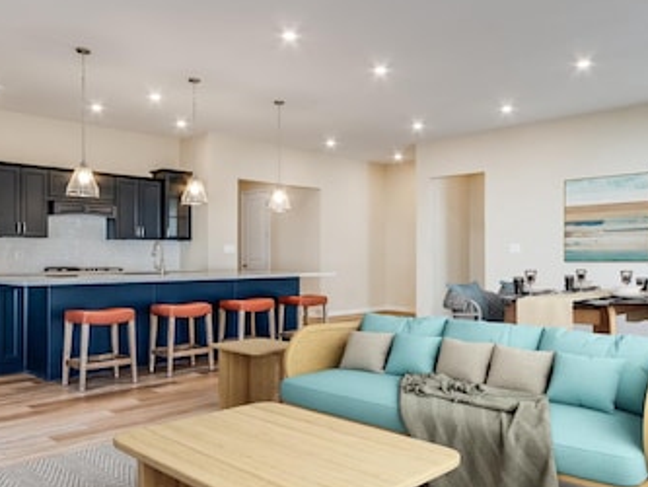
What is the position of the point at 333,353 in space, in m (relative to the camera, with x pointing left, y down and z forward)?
(-0.07, 0.71, 3.77)

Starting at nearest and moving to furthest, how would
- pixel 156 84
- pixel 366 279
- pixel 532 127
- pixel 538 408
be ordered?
1. pixel 538 408
2. pixel 156 84
3. pixel 532 127
4. pixel 366 279

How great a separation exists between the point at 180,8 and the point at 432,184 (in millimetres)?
5669

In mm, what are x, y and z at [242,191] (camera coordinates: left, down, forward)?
(1453, -912, 10766)

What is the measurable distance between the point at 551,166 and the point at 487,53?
3.09 m

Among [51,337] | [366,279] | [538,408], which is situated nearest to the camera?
[538,408]

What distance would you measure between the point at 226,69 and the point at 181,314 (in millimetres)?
2348

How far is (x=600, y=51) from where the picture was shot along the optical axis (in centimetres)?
517

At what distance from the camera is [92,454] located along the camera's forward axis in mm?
3406

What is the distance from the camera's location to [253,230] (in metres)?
10.6

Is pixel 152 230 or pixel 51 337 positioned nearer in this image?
pixel 51 337

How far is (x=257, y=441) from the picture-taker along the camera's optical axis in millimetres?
2239

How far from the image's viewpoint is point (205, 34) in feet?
16.0

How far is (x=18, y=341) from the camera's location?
560 centimetres

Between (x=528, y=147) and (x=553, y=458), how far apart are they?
645 cm

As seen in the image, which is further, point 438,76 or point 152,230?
point 152,230

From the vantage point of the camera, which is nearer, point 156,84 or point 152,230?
point 156,84

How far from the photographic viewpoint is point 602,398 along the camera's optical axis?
2.66 metres

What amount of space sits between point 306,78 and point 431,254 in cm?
413

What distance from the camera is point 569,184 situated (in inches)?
301

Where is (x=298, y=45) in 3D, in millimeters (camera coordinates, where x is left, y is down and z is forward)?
(206, -1661, 5087)

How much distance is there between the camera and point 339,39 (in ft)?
16.2

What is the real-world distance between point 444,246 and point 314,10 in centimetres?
573
